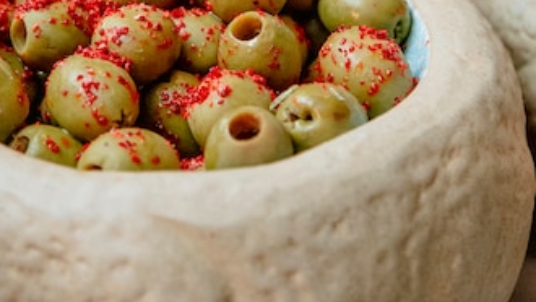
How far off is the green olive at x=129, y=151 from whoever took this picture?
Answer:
37.6 cm
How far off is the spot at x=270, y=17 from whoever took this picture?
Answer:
41.3 cm
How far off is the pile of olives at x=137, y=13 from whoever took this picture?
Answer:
41.5 cm
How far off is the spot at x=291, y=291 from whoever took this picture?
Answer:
35.6 cm
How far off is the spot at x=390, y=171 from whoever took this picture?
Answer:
36.6 cm
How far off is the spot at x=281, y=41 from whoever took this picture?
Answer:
40.9 cm
